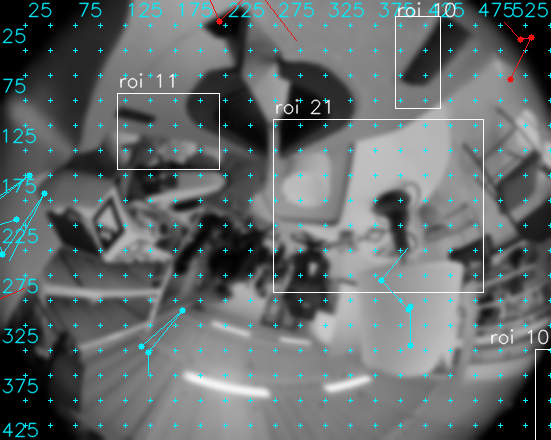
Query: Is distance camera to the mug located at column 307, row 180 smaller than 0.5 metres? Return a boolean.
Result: True
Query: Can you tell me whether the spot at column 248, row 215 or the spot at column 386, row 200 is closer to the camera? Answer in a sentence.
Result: Between the spot at column 248, row 215 and the spot at column 386, row 200, the lens is nearest to the spot at column 386, row 200.
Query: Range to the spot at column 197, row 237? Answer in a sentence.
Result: From the look of it, the spot at column 197, row 237 is 1.38 metres from the camera.
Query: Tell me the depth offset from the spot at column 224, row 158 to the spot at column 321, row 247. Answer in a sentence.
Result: Along the optical axis, the spot at column 321, row 247 is offset behind the spot at column 224, row 158 by 1.73 metres.
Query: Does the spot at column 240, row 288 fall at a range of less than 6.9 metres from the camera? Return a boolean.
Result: True
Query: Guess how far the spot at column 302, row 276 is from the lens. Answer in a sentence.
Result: The spot at column 302, row 276 lies at roughly 1.46 metres from the camera.
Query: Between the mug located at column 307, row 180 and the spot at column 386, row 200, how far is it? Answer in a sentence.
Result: Going straight from the spot at column 386, row 200 to the mug located at column 307, row 180 covers 0.21 metres.
